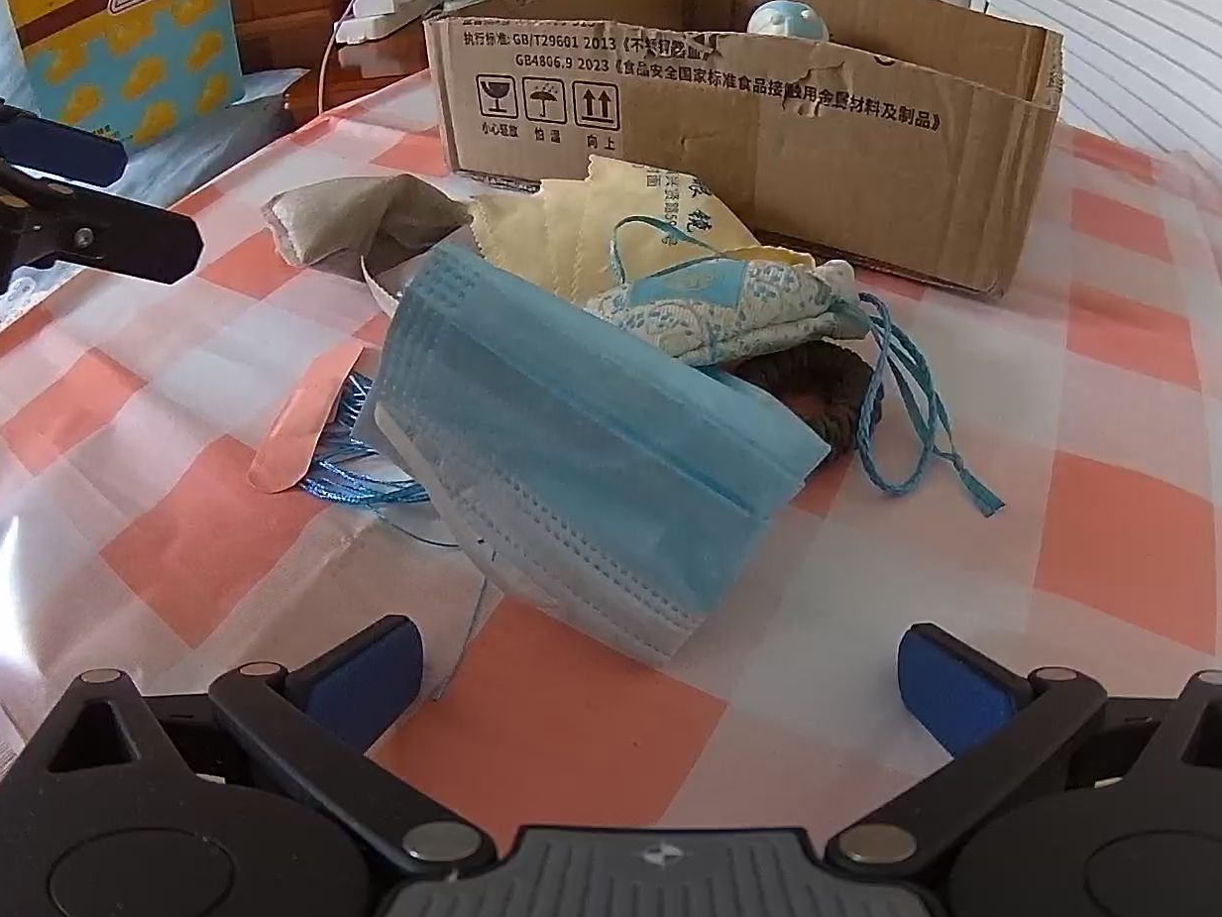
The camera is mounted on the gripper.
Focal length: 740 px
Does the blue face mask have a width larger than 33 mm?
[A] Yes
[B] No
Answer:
[A]
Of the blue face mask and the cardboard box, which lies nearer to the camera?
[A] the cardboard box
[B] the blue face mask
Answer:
[B]
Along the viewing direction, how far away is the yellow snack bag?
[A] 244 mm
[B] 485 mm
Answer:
[B]
